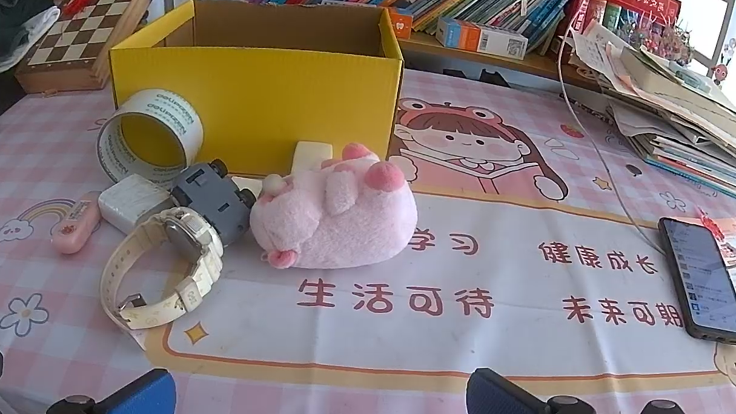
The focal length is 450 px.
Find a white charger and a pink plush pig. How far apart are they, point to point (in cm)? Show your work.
White charger: at (131, 208), depth ≈ 31.0 cm
Pink plush pig: at (335, 220), depth ≈ 27.4 cm
Difference in the image plane ≈ 14.7 cm
Depth difference = 31.0 - 27.4 = 3.6 cm
Total distance = sqrt(difference in the image plane^2 + depth difference^2) = sqrt(14.7^2 + 3.6^2) = 15.1 cm
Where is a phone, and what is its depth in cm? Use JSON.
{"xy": [701, 280], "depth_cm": 31.5}
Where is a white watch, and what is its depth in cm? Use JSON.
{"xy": [168, 270], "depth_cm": 30.3}
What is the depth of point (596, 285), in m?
0.321
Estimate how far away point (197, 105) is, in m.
0.346
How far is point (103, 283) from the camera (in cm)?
27.3
